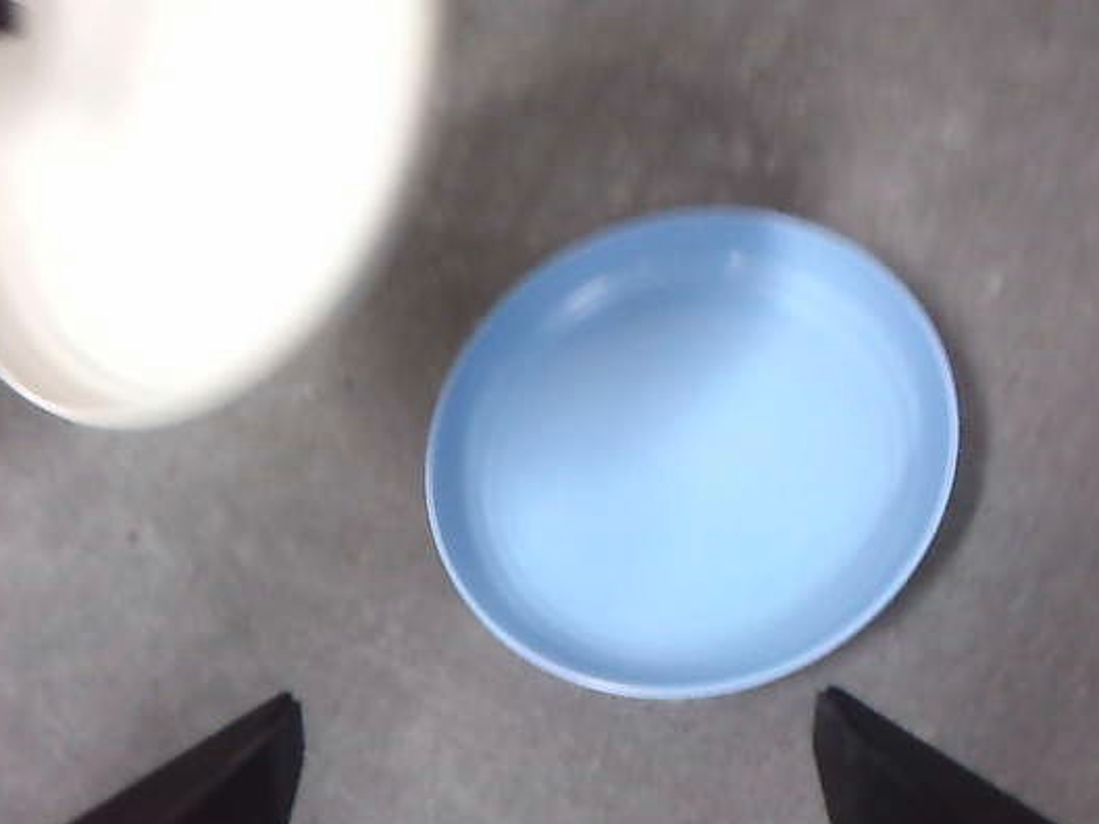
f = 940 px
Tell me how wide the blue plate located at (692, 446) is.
Edge to edge, the blue plate located at (692, 446) spans 19.8 centimeters.
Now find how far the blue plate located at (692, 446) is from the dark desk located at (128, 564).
The dark desk located at (128, 564) and the blue plate located at (692, 446) are 26.2 centimeters apart.
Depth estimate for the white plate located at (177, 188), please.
The white plate located at (177, 188) lies at roughly 29.5 centimeters from the camera.
